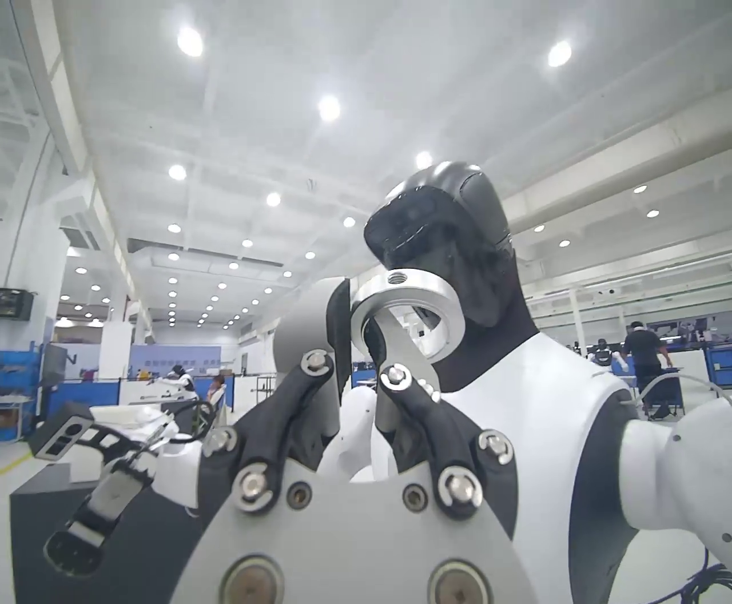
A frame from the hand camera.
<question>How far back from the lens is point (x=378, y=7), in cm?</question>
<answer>271 centimetres.</answer>
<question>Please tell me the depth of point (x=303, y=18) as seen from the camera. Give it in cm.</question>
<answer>278 centimetres.</answer>
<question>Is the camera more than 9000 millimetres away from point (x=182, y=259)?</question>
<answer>No.</answer>
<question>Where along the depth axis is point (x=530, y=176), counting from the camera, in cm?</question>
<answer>474 centimetres.</answer>
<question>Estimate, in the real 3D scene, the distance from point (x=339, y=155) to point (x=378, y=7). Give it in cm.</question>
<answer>195 centimetres.</answer>
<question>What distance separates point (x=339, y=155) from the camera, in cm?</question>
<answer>445 centimetres.</answer>
